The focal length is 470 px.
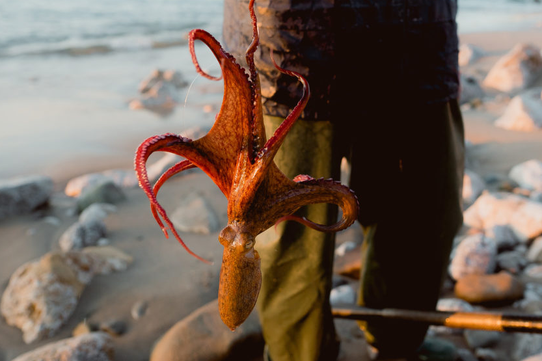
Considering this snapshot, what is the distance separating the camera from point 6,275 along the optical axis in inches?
123

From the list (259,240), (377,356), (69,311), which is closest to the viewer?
(259,240)

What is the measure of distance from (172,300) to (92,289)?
1.59 ft

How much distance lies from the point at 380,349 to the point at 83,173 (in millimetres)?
3464

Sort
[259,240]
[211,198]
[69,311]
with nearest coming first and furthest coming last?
[259,240] → [69,311] → [211,198]

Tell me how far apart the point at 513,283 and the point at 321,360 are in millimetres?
1433

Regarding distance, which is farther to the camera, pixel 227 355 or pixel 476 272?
pixel 476 272

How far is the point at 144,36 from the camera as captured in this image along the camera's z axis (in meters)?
11.4

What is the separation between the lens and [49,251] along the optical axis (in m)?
3.40

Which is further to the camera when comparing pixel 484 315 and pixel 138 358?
pixel 138 358

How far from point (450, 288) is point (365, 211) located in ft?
4.40

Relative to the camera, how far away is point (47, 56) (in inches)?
367

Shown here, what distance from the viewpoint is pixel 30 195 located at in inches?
150

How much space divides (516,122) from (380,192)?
3.97m

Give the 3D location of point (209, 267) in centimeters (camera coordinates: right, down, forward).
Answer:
(-40, 56, 316)

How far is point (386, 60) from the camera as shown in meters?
1.43

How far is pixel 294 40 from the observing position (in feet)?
4.58

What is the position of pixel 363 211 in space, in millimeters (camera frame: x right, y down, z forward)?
(367, 121, 1874)

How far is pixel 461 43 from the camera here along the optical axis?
368 inches

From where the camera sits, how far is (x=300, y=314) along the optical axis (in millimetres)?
1778

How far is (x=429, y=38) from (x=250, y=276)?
3.47 ft

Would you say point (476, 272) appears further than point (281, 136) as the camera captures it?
Yes

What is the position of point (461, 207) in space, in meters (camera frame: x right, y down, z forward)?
(0.77, 0.11, 1.89)
